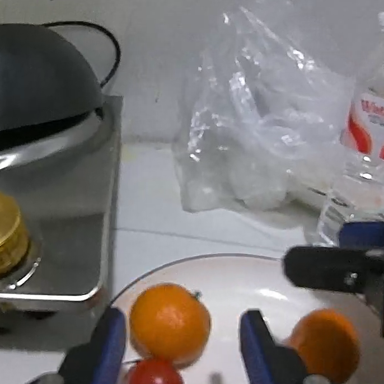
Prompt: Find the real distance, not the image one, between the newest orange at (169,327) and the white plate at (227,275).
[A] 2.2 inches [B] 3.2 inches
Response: [B]

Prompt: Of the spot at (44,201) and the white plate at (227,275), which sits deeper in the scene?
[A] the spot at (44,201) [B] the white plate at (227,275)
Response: [B]

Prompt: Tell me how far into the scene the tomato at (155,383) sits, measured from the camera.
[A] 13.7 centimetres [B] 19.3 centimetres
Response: [A]

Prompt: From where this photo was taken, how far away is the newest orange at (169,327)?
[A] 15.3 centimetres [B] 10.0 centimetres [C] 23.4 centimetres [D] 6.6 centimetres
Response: [A]

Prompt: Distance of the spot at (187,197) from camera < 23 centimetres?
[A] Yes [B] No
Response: [B]

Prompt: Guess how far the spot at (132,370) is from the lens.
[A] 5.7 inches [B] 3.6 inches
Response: [A]

